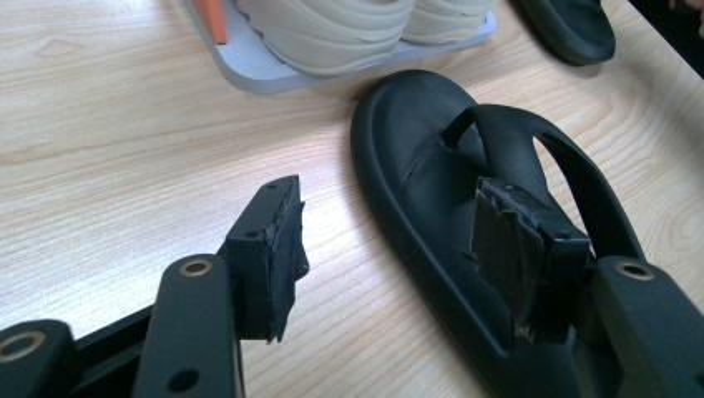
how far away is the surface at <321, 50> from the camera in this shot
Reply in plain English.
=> The distance between the camera and the surface at <321, 50> comes out to 19.9 cm.
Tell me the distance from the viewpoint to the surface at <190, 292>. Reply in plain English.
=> The camera is separated from the surface at <190, 292> by 6.3 cm.
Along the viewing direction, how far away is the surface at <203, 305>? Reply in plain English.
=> The surface at <203, 305> sits 6.0 cm from the camera.
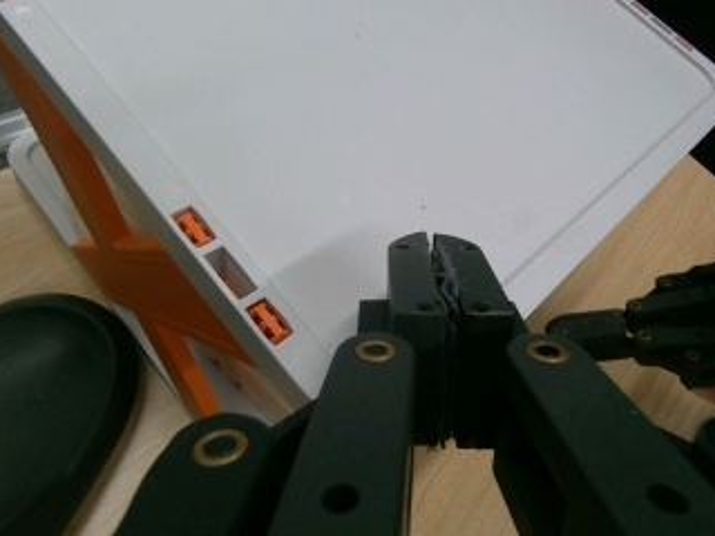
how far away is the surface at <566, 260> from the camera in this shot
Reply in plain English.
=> The distance between the camera and the surface at <566, 260> comes out to 12.8 cm.
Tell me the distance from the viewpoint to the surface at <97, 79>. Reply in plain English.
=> The camera is separated from the surface at <97, 79> by 11.7 cm.
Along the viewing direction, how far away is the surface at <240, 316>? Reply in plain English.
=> The surface at <240, 316> sits 9.8 cm from the camera.
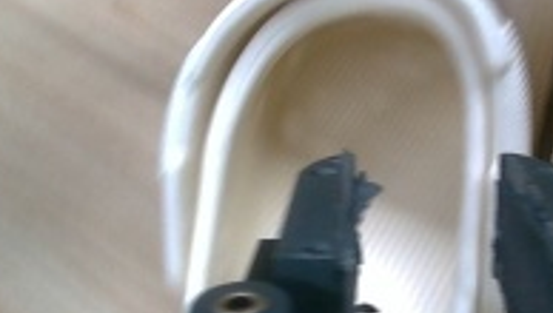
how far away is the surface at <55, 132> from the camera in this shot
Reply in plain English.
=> The distance between the camera and the surface at <55, 132> comes out to 30.7 cm.
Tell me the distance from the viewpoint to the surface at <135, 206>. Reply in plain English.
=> The camera is separated from the surface at <135, 206> by 26.8 cm.
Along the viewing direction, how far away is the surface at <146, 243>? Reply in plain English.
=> The surface at <146, 243> sits 25.6 cm from the camera.
